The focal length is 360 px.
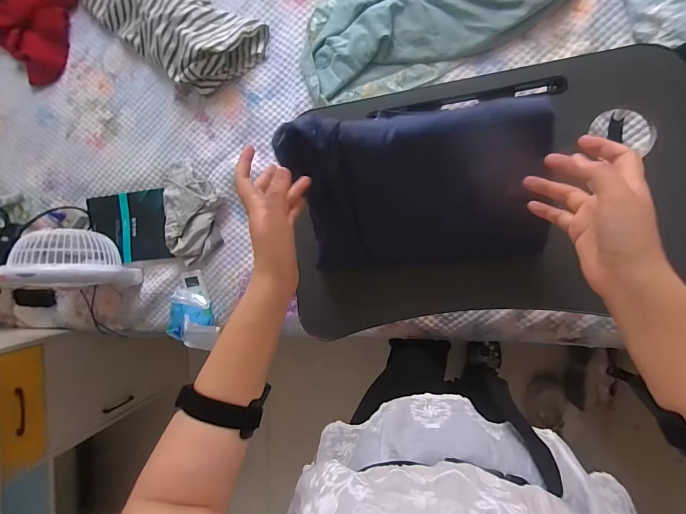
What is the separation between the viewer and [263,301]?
1.192 feet

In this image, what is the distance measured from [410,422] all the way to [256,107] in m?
0.816

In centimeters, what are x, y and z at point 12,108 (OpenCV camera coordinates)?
(-94.0, -42.4, 101.4)

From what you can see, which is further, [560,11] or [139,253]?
[139,253]

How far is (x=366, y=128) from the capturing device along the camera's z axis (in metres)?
0.445

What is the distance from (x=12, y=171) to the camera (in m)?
1.008

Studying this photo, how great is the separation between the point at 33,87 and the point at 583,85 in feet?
4.431

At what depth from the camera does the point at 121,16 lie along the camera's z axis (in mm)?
949

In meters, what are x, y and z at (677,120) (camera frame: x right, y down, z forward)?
(0.457, -0.186, 0.486)

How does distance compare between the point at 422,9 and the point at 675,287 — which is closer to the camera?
the point at 675,287

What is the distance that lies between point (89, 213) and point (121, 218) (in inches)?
4.00

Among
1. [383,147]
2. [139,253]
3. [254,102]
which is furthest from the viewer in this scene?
[139,253]

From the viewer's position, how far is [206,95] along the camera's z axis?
926 millimetres

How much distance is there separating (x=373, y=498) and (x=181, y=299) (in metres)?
0.803

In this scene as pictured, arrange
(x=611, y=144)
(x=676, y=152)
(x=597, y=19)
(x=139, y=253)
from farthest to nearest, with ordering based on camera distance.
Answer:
1. (x=139, y=253)
2. (x=597, y=19)
3. (x=676, y=152)
4. (x=611, y=144)

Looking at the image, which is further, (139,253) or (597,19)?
(139,253)

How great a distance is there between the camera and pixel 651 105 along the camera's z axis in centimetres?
49.5

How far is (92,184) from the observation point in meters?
1.027

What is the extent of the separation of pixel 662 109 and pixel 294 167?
1.681 feet

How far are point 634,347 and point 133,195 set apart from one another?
111.3 cm

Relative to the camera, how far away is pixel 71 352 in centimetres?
136.6

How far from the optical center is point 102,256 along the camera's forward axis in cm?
93.6

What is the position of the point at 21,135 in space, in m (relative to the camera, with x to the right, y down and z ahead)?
(-0.921, -0.348, 1.022)
